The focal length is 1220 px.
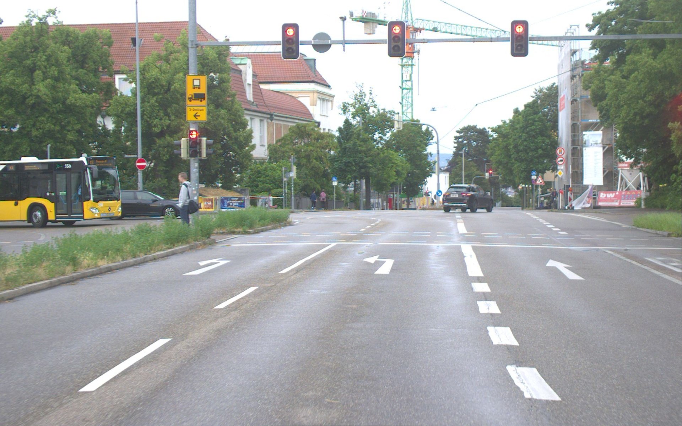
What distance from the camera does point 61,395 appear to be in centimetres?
883

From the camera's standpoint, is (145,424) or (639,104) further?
(639,104)

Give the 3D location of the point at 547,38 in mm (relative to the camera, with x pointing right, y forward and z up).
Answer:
(6017, 35056, 4877)

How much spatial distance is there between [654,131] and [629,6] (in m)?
9.26

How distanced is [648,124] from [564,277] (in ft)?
154

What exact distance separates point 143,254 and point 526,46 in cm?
1497

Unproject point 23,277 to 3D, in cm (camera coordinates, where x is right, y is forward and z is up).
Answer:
(-473, 1826, -102)

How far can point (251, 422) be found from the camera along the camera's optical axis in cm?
780

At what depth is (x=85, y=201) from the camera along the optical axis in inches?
2038

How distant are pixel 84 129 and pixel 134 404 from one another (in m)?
73.4

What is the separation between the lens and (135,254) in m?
23.8

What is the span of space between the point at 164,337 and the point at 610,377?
4.49 metres

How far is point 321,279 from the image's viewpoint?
1910cm

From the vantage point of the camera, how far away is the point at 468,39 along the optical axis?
116 feet

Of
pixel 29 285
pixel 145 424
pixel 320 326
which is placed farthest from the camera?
pixel 29 285

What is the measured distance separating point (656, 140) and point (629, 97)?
113 inches

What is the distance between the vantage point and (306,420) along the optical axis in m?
7.85

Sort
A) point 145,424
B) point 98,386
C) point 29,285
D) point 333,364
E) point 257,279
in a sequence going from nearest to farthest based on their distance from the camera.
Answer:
point 145,424 < point 98,386 < point 333,364 < point 29,285 < point 257,279

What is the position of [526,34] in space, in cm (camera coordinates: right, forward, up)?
(538, 3479, 495)

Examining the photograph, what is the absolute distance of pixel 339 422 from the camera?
25.5ft

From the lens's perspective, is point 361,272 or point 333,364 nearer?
point 333,364

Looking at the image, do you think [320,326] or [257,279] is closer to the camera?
[320,326]

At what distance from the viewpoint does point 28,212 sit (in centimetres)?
5257
